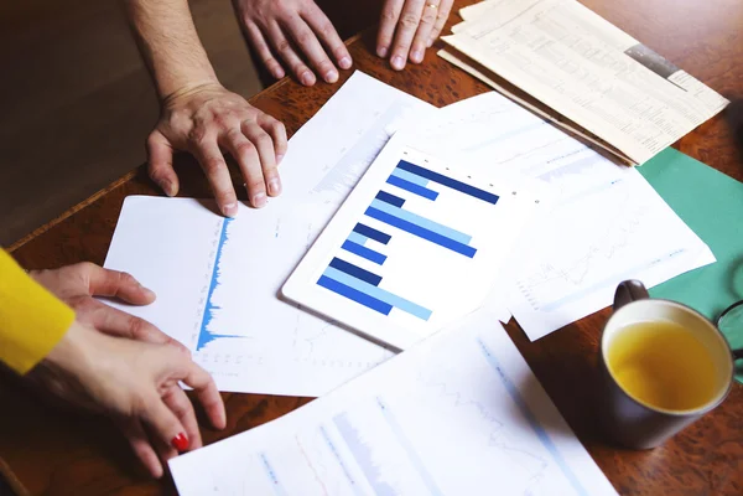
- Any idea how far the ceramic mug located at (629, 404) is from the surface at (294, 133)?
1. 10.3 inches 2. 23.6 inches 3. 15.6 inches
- 3
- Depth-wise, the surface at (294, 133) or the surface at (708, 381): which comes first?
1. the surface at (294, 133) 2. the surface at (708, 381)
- 2
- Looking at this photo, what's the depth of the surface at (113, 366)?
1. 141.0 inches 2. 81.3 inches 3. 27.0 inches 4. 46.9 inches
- 3
